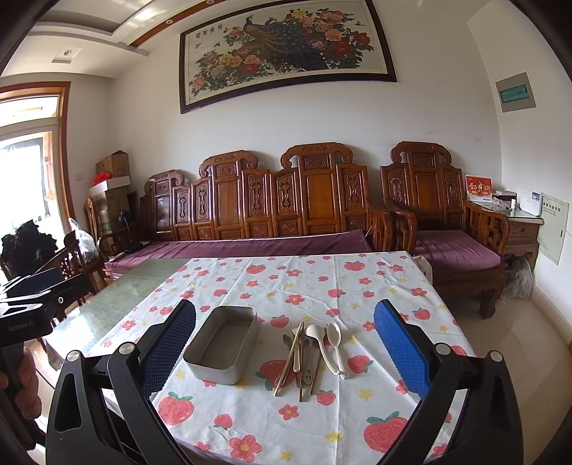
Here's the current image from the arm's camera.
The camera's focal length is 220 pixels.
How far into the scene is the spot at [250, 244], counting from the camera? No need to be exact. Approx. 148 cm
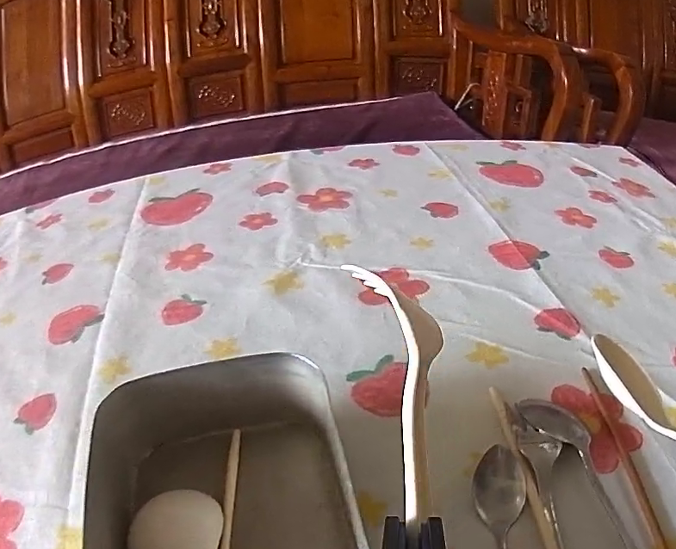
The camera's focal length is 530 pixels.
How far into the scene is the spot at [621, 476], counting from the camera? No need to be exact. Approx. 26 cm
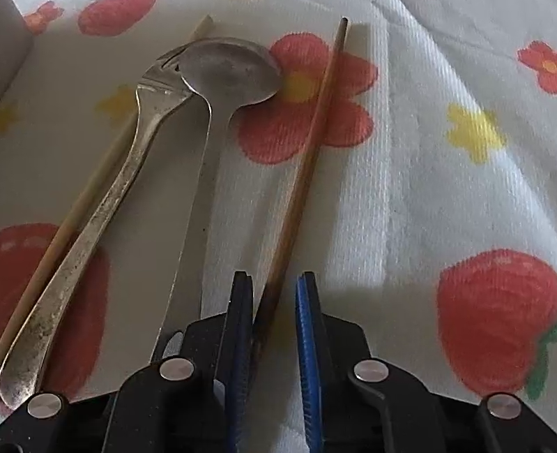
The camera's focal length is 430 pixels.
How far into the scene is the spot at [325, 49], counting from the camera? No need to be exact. Approx. 18 cm
